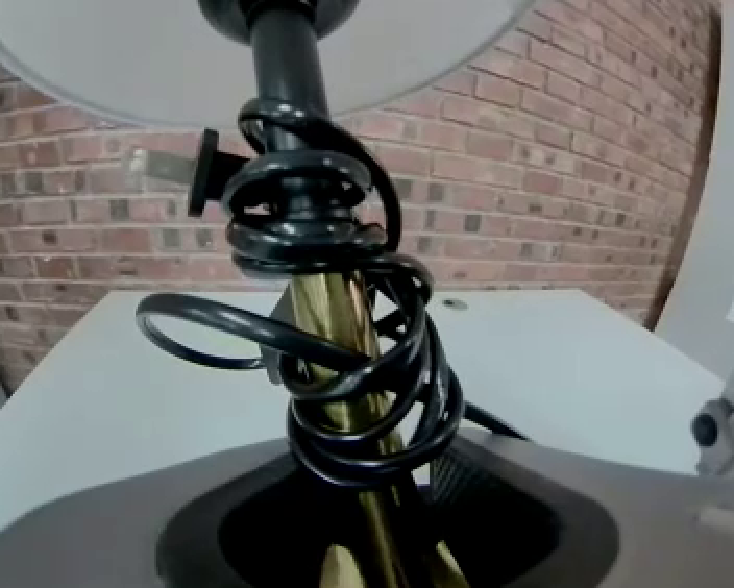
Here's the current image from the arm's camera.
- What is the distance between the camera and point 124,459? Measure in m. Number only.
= 0.269
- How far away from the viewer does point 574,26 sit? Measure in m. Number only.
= 0.520
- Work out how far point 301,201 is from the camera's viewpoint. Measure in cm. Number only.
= 7.9
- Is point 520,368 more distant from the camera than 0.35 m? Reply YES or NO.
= YES
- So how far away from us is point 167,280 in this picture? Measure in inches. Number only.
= 23.3
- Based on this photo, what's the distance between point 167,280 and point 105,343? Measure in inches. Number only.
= 7.8
